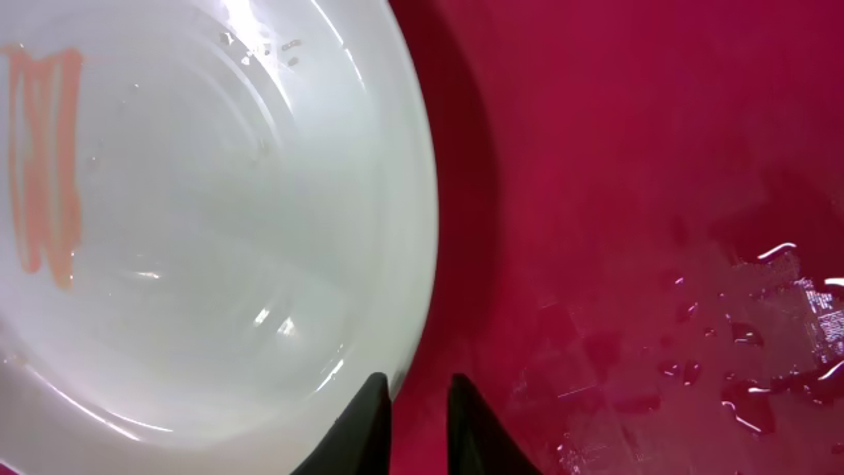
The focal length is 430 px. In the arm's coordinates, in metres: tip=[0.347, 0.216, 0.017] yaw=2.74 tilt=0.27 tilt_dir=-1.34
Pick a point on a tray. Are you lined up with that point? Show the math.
Tray: pixel (633, 132)
Where the gripper would land: (431, 347)
Gap right in the image ~ 0.047 m
Gap up in the image ~ 0.057 m
Image right, in the arm's axes = (cos(yaw), sin(yaw)) = (cos(2.74), sin(2.74)) = (-0.920, 0.391)
Image up, in the arm's axes = (-sin(yaw), cos(yaw)) = (-0.391, -0.920)
Move = gap right * image right + gap up * image up = 0.047 * (-0.920, 0.391) + 0.057 * (-0.391, -0.920) = (-0.066, -0.034) m
Goal = tip + move = (0.347, 0.216) + (-0.066, -0.034) = (0.281, 0.182) m
Length of the move = sqrt((-0.066)**2 + (-0.034)**2) = 0.074 m
Lined up (within 0.02 m)? 0.074 >= 0.02, so no
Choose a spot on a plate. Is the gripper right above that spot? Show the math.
Plate: pixel (211, 238)
Where the gripper would land: (431, 347)
Gap right in the image ~ -0.062 m
Gap up in the image ~ 0.028 m
Image right, in the arm's axes = (cos(yaw), sin(yaw)) = (cos(2.74), sin(2.74)) = (-0.920, 0.391)
Image up, in the arm's axes = (-sin(yaw), cos(yaw)) = (-0.391, -0.920)
Move = gap right * image right + gap up * image up = -0.062 * (-0.920, 0.391) + 0.028 * (-0.391, -0.920) = (0.046, -0.050) m
Goal = tip + move = (0.347, 0.216) + (0.046, -0.050) = (0.393, 0.166) m
Length of the move = sqrt(0.046**2 + (-0.050)**2) = 0.068 m
Lined up (within 0.02 m)? 0.068 >= 0.02, so no
